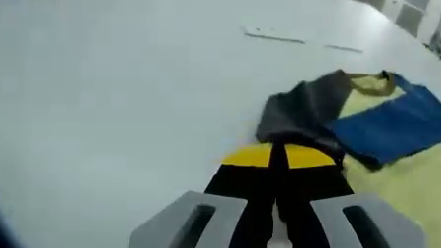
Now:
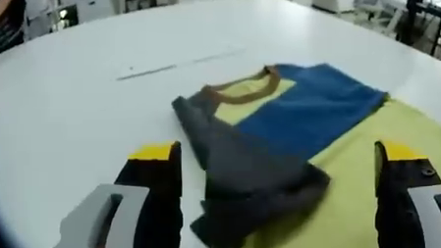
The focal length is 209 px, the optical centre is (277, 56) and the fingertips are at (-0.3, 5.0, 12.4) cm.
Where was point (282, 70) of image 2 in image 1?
[395, 78]
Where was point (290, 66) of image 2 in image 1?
[400, 77]
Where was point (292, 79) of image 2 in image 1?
[403, 89]
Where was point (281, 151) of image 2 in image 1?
[386, 144]
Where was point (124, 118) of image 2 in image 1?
[256, 73]
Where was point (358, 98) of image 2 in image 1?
out of view
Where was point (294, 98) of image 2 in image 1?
[403, 105]
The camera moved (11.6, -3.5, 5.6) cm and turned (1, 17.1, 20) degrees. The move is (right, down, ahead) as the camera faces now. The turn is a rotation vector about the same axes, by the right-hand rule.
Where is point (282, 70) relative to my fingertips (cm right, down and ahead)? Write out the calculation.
Match in image 1: (395, 78)
Lens distortion: too large to triangulate
Estimated depth ≈ 37.3 cm
Right of the camera = (x - centre x) × depth / focal length = (282 - 277) × 37.3 / 209 = 0.9 cm
Down from the camera = (y - centre y) × depth / focal length = (70 - 56) × 37.3 / 209 = 2.5 cm
From the fingertips = (right, down, depth) - fingertips = (0.9, 2.5, 37.3) - (-0.3, 5.0, 12.4) = (1.2, -2.5, 24.9) cm
Between the fingers? no
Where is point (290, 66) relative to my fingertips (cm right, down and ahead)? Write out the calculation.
Match in image 1: (400, 77)
Lens distortion: too large to triangulate
Estimated depth ≈ 38.8 cm
Right of the camera ≈ 2.4 cm
Down from the camera ≈ 1.7 cm
From the fingertips = (right, down, depth) - fingertips = (2.4, 1.7, 38.8) - (-0.3, 5.0, 12.4) = (2.7, -3.3, 26.4) cm
Between the fingers? no
